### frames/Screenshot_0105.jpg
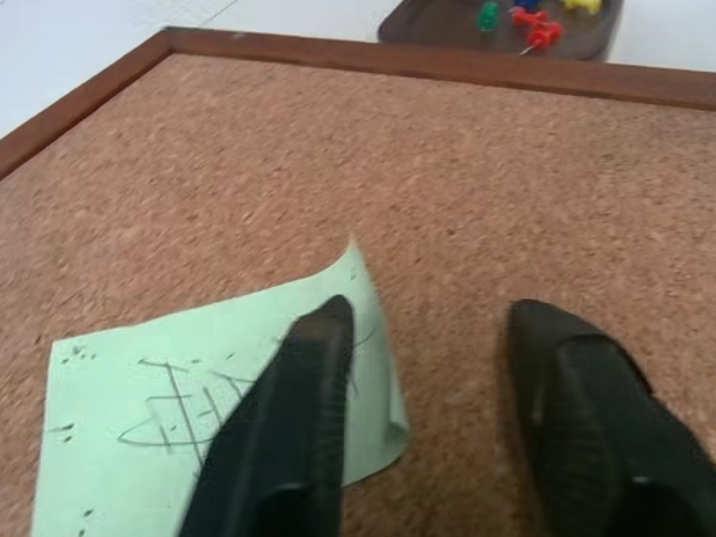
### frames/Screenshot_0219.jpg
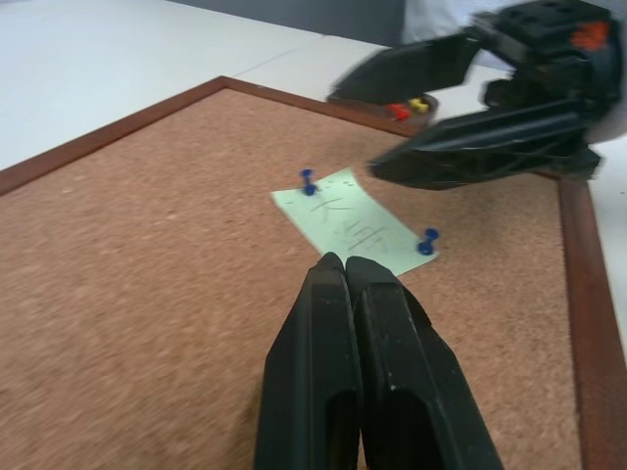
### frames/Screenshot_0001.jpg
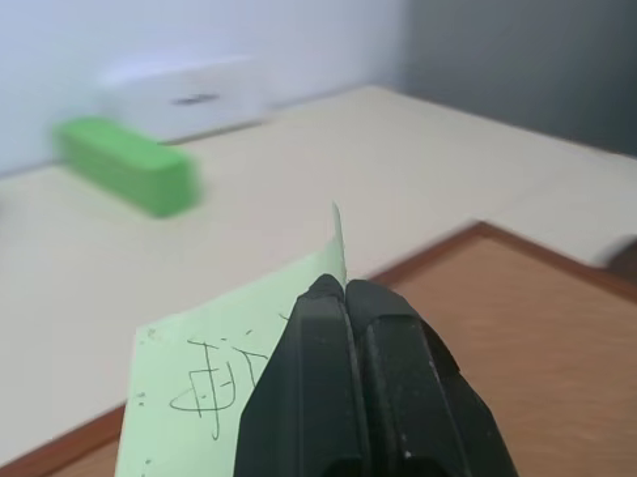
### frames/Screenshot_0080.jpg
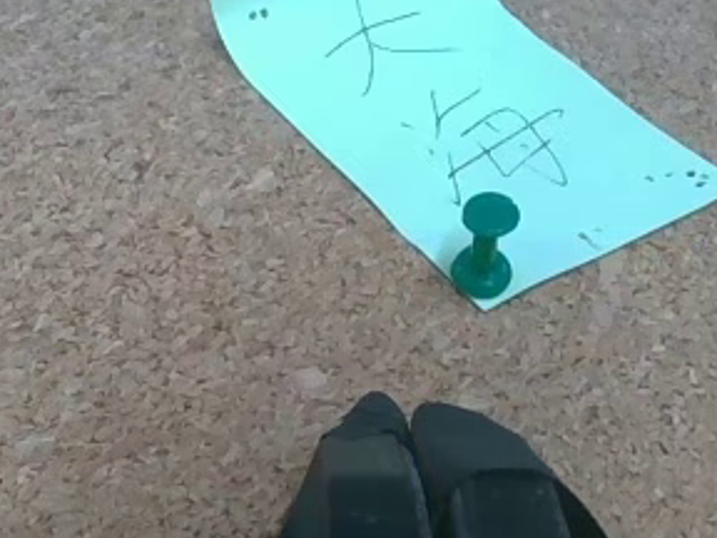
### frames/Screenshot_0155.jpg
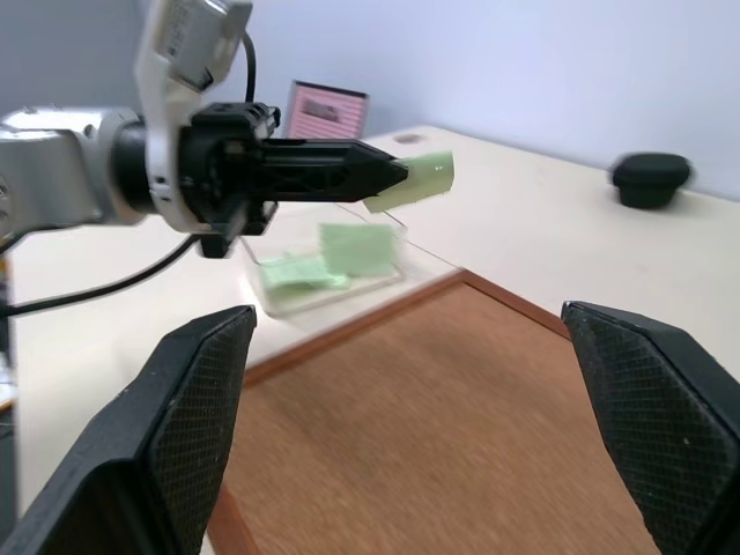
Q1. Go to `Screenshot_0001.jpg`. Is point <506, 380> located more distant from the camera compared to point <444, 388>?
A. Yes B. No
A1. A

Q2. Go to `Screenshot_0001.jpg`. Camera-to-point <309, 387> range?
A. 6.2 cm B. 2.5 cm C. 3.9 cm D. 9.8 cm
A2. A

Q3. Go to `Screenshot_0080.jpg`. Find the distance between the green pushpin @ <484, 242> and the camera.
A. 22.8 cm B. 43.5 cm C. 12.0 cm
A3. C

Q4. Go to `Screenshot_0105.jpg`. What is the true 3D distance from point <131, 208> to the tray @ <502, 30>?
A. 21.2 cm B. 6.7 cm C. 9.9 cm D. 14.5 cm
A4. D

